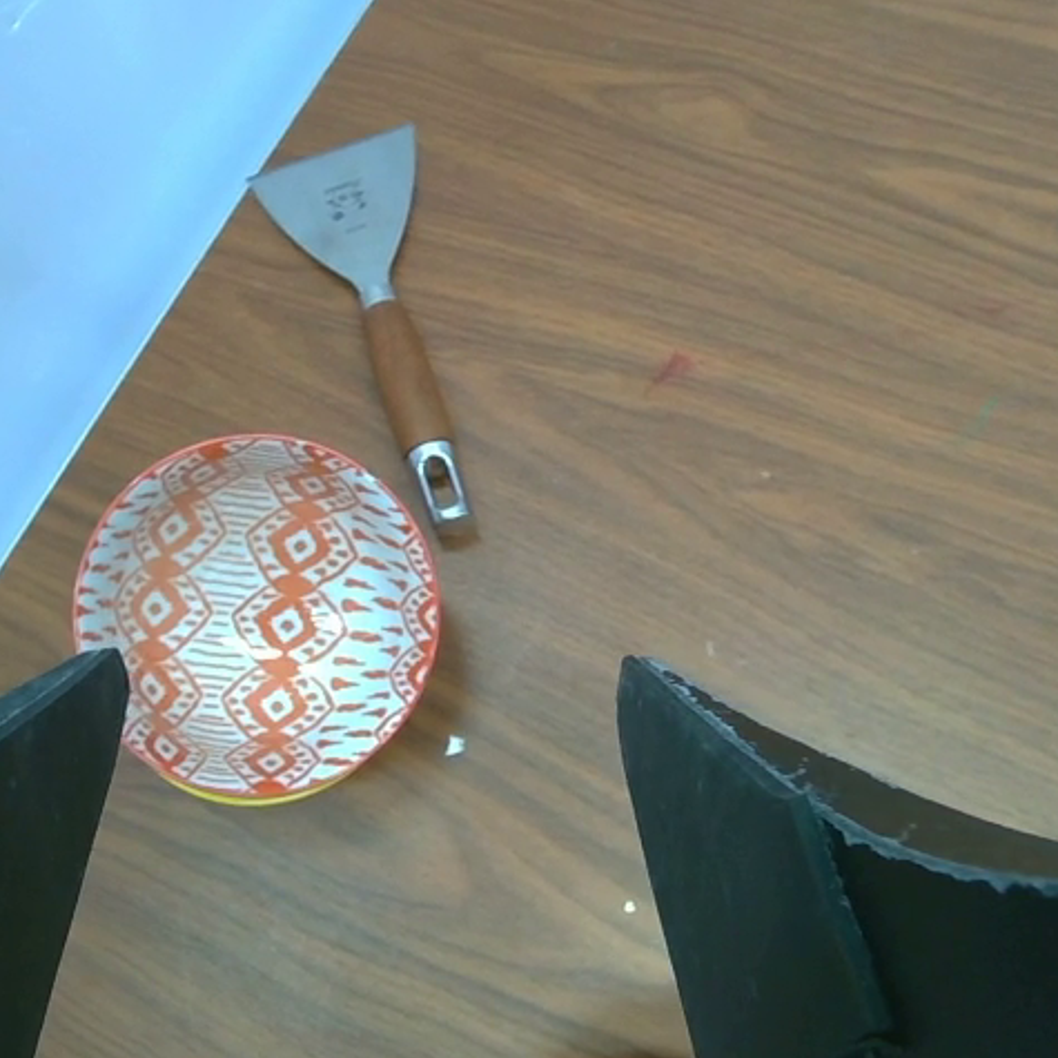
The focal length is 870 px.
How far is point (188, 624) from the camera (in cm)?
31.4
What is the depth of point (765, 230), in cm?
39.7
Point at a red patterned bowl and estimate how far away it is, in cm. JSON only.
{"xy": [259, 580], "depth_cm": 32.4}
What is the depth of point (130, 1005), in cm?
33.2
